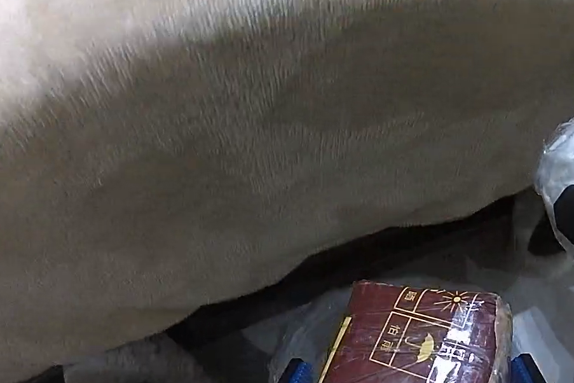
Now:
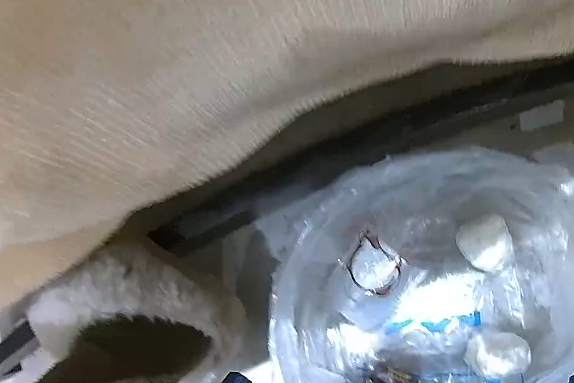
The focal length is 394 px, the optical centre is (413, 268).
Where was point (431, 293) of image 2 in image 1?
out of view
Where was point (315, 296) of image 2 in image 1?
out of view
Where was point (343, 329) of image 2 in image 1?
out of view
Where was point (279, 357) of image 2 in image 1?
out of view
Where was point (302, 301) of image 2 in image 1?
out of view
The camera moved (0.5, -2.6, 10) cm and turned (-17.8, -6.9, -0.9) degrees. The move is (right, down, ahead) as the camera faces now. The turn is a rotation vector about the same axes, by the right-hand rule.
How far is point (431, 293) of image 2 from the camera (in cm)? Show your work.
Match in image 1: out of view, so can't triangulate
Depth ≈ 36.4 cm
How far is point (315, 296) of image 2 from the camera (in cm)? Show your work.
Match in image 1: out of view, so can't triangulate
Depth ≈ 29.5 cm
